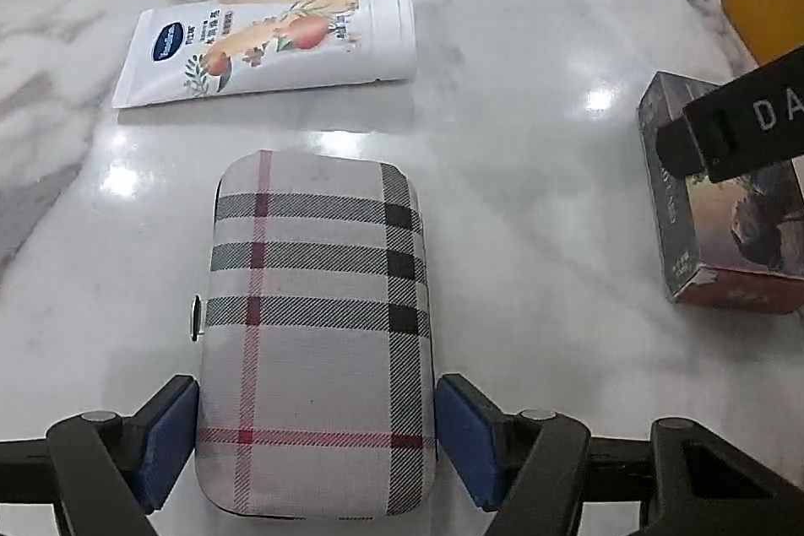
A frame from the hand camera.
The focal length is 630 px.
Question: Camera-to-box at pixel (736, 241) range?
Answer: 170 mm

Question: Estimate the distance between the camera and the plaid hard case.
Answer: 148 mm

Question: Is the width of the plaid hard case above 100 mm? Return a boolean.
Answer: false

